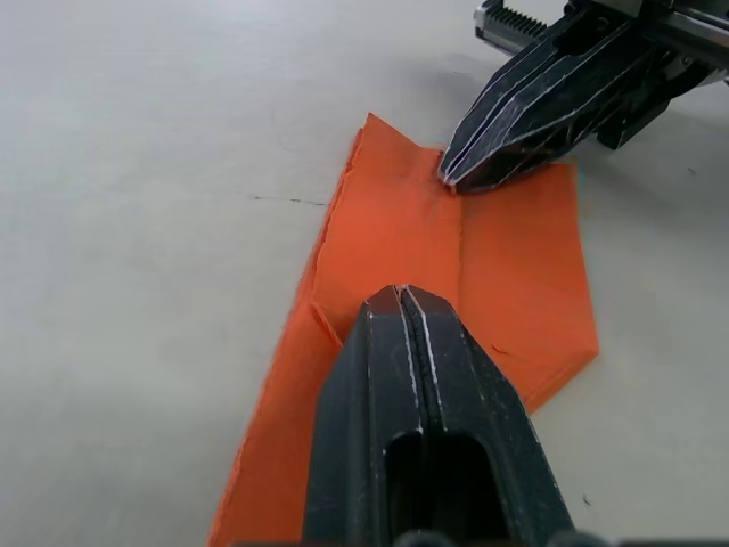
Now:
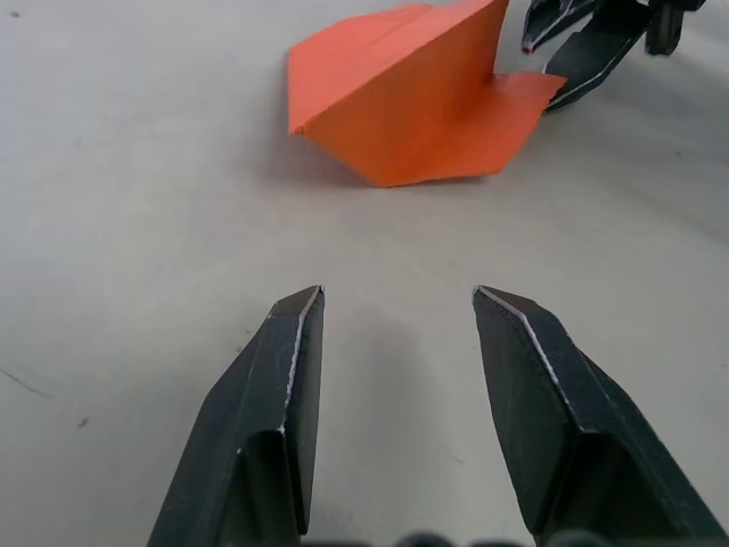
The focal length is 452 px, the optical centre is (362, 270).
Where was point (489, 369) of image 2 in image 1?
on the gripper
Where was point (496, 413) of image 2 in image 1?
on the gripper
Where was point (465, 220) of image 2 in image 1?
hidden
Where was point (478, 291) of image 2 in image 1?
on the gripper
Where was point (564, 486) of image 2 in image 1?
on the gripper
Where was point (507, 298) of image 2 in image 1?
on the gripper
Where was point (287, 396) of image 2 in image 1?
on the gripper
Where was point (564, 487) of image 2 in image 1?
on the gripper
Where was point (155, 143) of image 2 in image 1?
out of view
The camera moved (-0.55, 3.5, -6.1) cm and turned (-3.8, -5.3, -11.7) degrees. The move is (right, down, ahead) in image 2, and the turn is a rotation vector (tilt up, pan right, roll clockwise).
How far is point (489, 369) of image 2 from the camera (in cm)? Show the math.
Same point in image 1: it moves with the camera, so can't triangulate
Depth ≈ 9.0 cm
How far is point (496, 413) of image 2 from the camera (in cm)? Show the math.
Same point in image 1: it moves with the camera, so can't triangulate
Depth ≈ 8.7 cm
